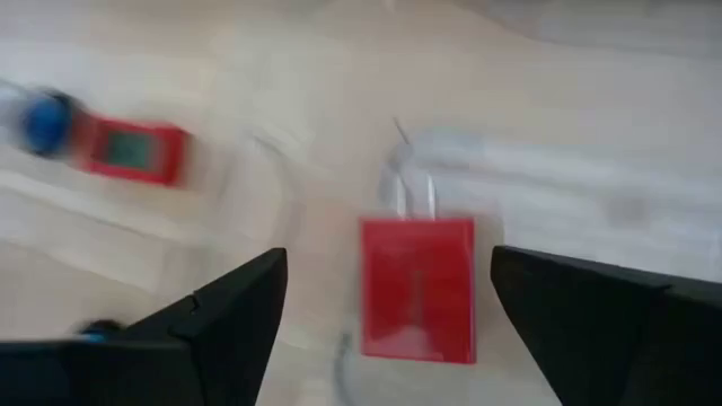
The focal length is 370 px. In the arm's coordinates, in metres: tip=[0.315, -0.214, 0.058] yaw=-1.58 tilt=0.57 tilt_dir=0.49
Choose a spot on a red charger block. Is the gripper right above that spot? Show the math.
Red charger block: pixel (417, 253)
Going straight down, the gripper lands at: (413, 261)
Gap right in the picture ≈ 0.001 m
Gap up in the picture ≈ 0.003 m
Picture right, in the arm's axes = (cos(yaw), sin(yaw)) = (cos(-1.58), sin(-1.58)) = (-0.009, -1.000)
Picture up, in the arm's axes = (-sin(yaw), cos(yaw)) = (1.000, -0.009)
Move = gap right × picture right + gap up × picture up = 0.001 × (-0.009, -1.000) + 0.003 × (1.000, -0.009) = (0.003, -0.001) m
Target = tip + move = (0.315, -0.214) + (0.003, -0.001) = (0.318, -0.215) m
Length of the move = √(0.003² + (-0.001)²) = 0.003 m
Lined up (within 0.02 m)? 0.003 < 0.02, so yes
